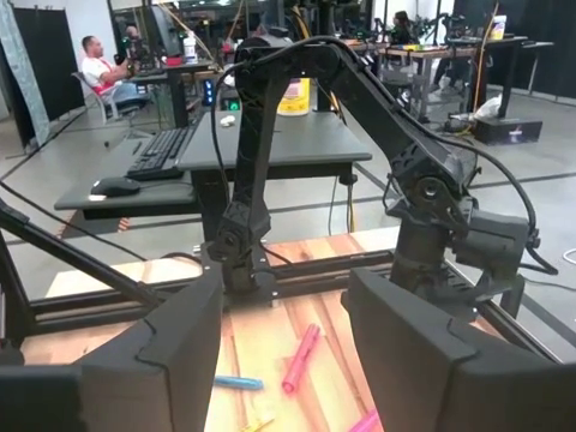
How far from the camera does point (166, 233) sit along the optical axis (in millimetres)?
2631

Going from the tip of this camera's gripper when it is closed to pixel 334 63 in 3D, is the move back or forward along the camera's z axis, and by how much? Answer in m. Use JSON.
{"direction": "forward", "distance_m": 0.338}

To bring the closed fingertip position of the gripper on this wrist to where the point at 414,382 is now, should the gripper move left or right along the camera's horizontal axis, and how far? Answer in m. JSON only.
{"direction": "right", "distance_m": 0.024}

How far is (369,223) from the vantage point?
8.953ft

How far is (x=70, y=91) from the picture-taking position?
5.255 metres

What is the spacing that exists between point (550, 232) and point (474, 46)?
258.0 cm

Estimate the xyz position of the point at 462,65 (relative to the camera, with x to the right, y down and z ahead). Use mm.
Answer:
(2100, -1828, 4930)

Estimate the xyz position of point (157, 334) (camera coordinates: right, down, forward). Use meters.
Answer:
(-0.022, 0.020, 0.065)

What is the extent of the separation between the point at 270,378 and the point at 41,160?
436.7cm

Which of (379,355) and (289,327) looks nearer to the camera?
(379,355)

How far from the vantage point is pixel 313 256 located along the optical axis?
0.791m

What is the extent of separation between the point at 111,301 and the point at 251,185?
12.94 inches

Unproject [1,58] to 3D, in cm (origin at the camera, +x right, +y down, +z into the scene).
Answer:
(-345.1, -190.9, 435.8)

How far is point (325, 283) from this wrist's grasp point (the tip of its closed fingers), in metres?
0.598

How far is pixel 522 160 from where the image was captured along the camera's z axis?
3.705 m

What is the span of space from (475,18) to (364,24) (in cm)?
160.3

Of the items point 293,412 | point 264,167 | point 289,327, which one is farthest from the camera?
point 289,327

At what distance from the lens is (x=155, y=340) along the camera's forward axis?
63 millimetres

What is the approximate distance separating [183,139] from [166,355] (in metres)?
1.259

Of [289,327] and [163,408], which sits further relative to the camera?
[289,327]

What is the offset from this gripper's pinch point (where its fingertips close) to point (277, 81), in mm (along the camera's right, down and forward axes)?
(-14, -188, 378)

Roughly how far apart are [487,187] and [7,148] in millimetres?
5126

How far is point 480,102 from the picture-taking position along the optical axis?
456.3cm

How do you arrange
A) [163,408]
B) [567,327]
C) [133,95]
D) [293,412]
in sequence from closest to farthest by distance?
[163,408]
[293,412]
[567,327]
[133,95]

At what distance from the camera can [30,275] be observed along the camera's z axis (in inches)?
82.44

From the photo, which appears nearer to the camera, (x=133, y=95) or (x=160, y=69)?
(x=160, y=69)

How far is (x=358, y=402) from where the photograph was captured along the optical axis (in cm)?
49.2
